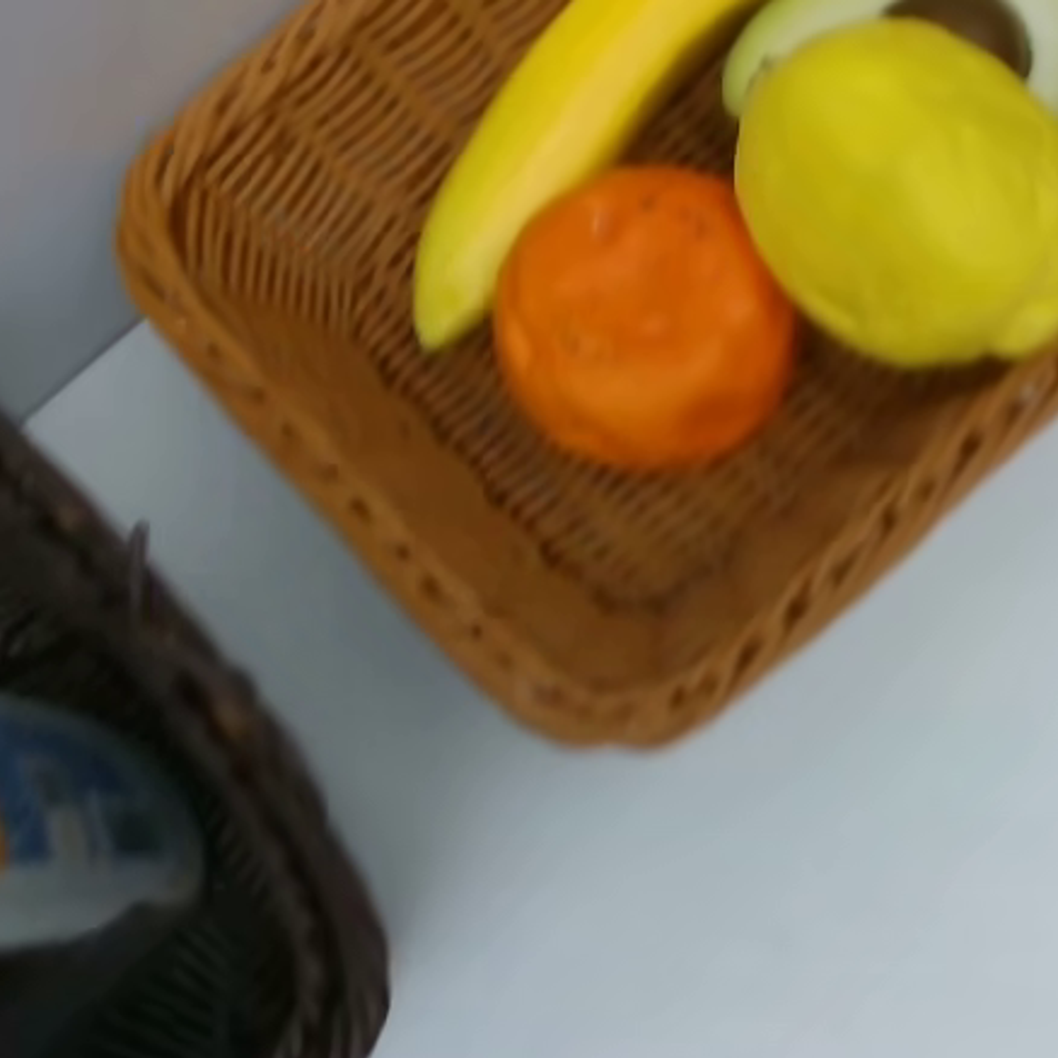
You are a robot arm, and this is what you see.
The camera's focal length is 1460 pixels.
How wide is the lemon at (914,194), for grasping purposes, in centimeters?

8.0 cm.

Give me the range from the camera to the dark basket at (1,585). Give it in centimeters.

36.6 cm.

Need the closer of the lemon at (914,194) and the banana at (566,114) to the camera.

The lemon.

